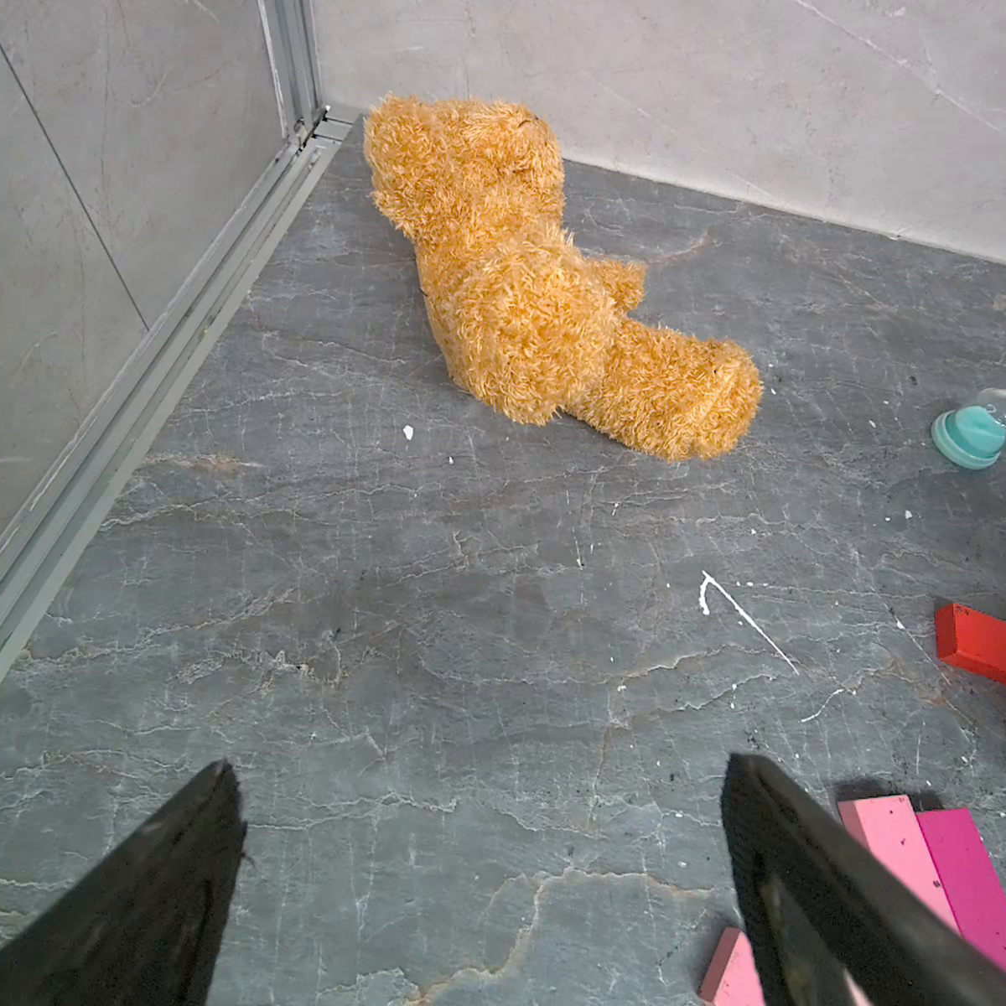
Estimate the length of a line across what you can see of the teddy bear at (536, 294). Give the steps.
Physical size ≈ 23.9 cm
Opposite edges: (374, 109), (680, 458)
Size in the image = √((680 − 374)² + (458 − 109)²) = 464 px
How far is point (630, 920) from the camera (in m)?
0.246
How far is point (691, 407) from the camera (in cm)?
30.1
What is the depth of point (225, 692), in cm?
27.7
